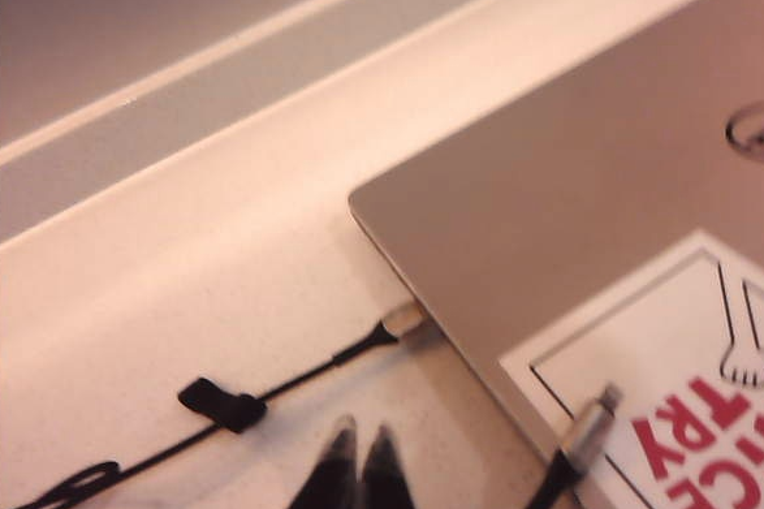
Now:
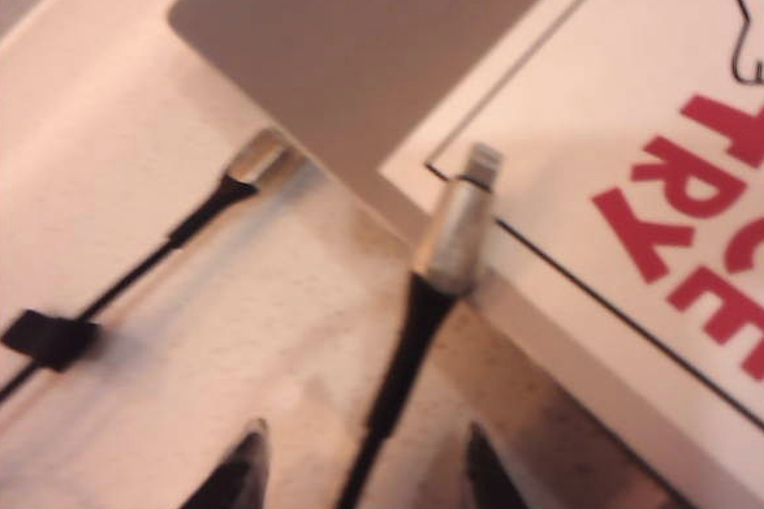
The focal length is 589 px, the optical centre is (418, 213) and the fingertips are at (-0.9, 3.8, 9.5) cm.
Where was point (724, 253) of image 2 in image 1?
[699, 474]
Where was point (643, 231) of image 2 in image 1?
[658, 449]
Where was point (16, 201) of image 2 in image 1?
[187, 286]
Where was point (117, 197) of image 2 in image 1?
[278, 309]
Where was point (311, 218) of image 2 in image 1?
[429, 370]
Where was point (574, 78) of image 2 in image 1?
[630, 342]
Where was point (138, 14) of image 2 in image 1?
[304, 172]
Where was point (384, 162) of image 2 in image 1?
[503, 356]
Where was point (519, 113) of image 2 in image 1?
[594, 354]
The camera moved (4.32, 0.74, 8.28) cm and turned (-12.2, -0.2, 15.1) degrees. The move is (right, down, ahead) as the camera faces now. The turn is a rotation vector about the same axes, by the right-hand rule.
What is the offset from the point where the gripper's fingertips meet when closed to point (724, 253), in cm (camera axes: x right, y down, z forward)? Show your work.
Same point in image 1: (699, 474)
Lens distortion: small
Corrected for the turn = (699, 474) rotated by (12.2, 0.2, -15.1) degrees = (726, 261)
Disparity in y = 261 - 253 = 8 px, too small to triangulate
Estimated depth ~ 8.7 cm
Right of the camera = (x - centre x) * depth / focal length = (724 - 418) * 8.7 / 589 = 4.5 cm
Down from the camera = (y - centre y) * depth / focal length = (253 - 213) * 8.7 / 589 = 0.6 cm
Offset = (right, down, depth) - fingertips = (4.5, 0.6, 8.7) - (-0.9, 3.8, 9.5) = (5.4, -3.2, -0.8) cm
Is that point where the fingertips would close? no
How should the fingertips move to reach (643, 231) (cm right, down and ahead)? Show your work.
Same point in image 1: (658, 449)
Lens distortion: too large to triangulate
Estimated depth ~ 9.4 cm
Right of the camera = (x - centre x) * depth / focal length = (643 - 418) * 9.4 / 589 = 3.6 cm
Down from the camera = (y - centre y) * depth / focal length = (231 - 213) * 9.4 / 589 = 0.3 cm
Offset = (right, down, depth) - fingertips = (3.6, 0.3, 9.4) - (-0.9, 3.8, 9.5) = (4.5, -3.5, -0.1) cm
Is that point where the fingertips would close? no
